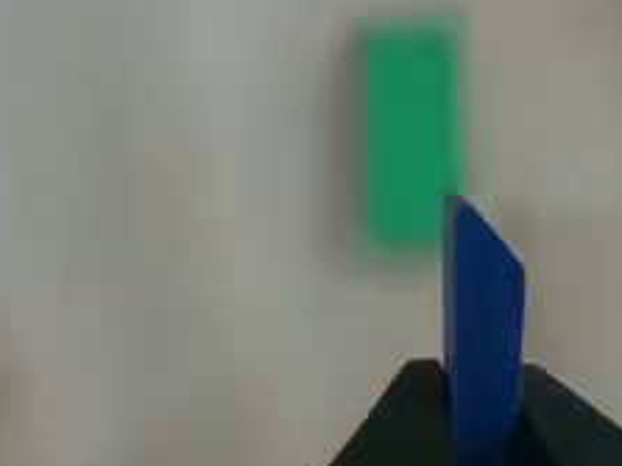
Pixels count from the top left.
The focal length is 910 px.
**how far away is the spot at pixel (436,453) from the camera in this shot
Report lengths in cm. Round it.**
8 cm.

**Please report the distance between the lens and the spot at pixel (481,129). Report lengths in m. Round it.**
0.18 m.

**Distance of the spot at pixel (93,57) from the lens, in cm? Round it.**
18 cm.

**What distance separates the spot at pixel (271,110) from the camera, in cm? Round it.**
18 cm.

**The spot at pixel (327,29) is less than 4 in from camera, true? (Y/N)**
N.

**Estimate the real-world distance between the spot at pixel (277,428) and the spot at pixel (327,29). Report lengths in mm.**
79 mm.

